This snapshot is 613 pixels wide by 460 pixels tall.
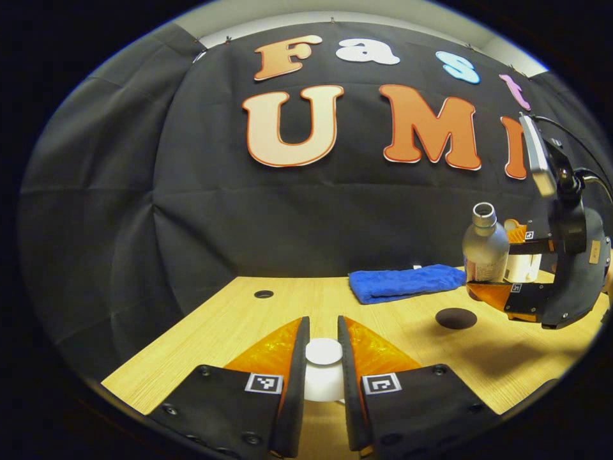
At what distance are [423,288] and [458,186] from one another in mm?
401

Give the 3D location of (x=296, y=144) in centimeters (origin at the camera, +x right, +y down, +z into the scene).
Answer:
(-3.3, -29.0, 56.5)

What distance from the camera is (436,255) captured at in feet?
1.970

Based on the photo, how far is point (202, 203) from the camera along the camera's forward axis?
595 mm

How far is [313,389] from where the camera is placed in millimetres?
69

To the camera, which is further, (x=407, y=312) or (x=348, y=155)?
(x=348, y=155)

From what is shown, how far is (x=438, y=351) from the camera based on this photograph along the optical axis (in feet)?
0.721

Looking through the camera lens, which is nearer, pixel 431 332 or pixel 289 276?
pixel 431 332

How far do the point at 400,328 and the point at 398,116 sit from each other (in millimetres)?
648

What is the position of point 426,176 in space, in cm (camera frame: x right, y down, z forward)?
(36.7, -19.3, 53.1)

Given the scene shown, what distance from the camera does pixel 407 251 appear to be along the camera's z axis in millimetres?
612

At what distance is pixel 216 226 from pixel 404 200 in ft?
1.957

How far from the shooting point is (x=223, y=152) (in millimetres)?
571

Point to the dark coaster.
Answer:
[456,318]

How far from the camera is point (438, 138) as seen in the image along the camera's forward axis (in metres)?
0.480

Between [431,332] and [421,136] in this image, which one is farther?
[421,136]

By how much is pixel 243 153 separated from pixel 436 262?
0.768 m

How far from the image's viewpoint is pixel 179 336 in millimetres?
291
